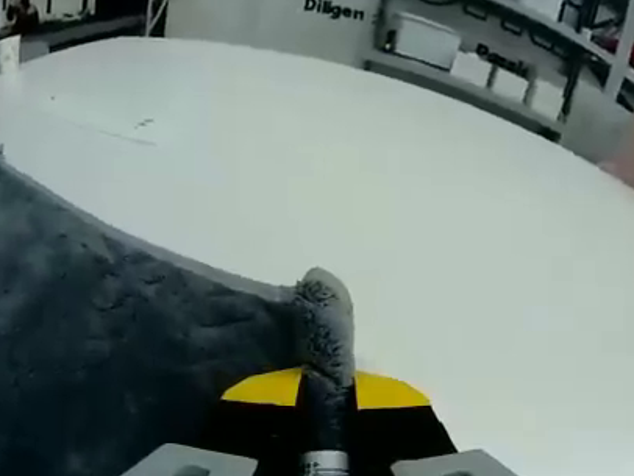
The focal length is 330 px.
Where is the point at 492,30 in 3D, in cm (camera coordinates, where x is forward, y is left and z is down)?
(176.8, -126.2, -146.1)

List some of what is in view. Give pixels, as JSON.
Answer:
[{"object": "towel", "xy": [33, 331]}]

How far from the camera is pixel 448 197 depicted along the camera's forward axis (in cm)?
27.6

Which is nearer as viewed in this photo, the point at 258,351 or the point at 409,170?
the point at 258,351

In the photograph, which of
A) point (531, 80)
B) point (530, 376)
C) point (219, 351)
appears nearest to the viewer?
point (219, 351)

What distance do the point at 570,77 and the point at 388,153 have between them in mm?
2557

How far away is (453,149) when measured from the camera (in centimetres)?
38.6

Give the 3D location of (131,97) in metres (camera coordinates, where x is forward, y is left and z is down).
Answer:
(0.339, 0.232, -0.173)

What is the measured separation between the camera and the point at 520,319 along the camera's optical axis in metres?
0.173

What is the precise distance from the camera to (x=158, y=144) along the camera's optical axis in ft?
0.826

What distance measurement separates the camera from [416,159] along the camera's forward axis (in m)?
0.326

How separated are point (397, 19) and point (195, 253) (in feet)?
6.863

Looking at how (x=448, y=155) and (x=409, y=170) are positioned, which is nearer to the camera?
(x=409, y=170)

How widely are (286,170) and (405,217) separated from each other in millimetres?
98

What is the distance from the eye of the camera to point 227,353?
0.385 feet

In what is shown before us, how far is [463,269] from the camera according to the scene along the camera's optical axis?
200mm

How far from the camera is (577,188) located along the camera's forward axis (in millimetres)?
423

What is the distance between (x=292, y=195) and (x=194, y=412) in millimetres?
161
